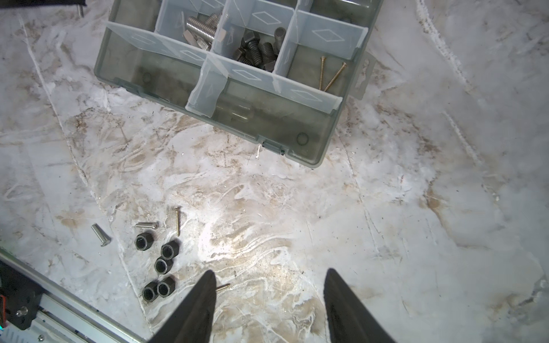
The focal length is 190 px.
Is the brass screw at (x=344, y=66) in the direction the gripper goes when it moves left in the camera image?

No

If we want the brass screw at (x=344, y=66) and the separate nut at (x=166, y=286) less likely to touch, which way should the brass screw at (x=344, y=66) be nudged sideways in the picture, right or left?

Right

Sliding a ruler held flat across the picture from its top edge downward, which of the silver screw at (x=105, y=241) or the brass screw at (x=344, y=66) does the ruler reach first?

The brass screw

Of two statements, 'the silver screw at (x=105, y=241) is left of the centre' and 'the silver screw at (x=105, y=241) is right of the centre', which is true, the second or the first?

The first

